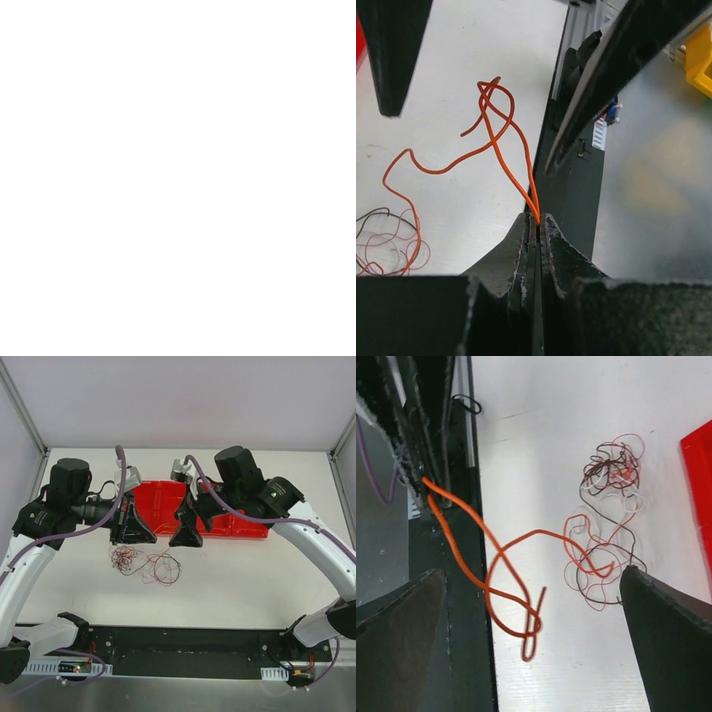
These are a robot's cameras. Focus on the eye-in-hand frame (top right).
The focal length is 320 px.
**Find the depth of the surface at x=560, y=192. (Unit: centimetres) No need to be exact. Tell me briefly.**
The surface at x=560, y=192 sits 54 cm from the camera.

**Work out how far the surface at x=560, y=192 is from the surface at x=675, y=15. (Unit: centimetres) No need to be exact. Answer in a sentence.**
The estimated distance from the surface at x=675, y=15 to the surface at x=560, y=192 is 45 cm.

**If I'm looking through this camera, how far away is the surface at x=638, y=286 (centimetres)? No need to be exact. Answer in a sentence.**
Seen from the camera, the surface at x=638, y=286 lies at a depth of 3 cm.

**Compute the depth of the surface at x=675, y=15 in camera coordinates. (Unit: centimetres) No need to be exact. Answer in a sentence.**
The z-distance from the camera to the surface at x=675, y=15 is 10 cm.

**Is the surface at x=626, y=276 less than 90 cm away from where the picture was taken? Answer yes or no.**
Yes

**At what distance from the camera does the surface at x=519, y=171 appear (centimetres)? No need to be exact. Answer in a sentence.**
The image puts the surface at x=519, y=171 at a depth of 52 cm.

**What is the direct line distance between the surface at x=519, y=171 and the surface at x=452, y=190 (centimetres)? No need to be exact. Answer in a sentence.**
From the surface at x=519, y=171 to the surface at x=452, y=190 it is 11 cm.

**what is distance of the surface at x=423, y=202 to the camera
(Unit: centimetres) No need to be exact. Answer in a sentence.**
By my estimate, the surface at x=423, y=202 is 45 cm from the camera.

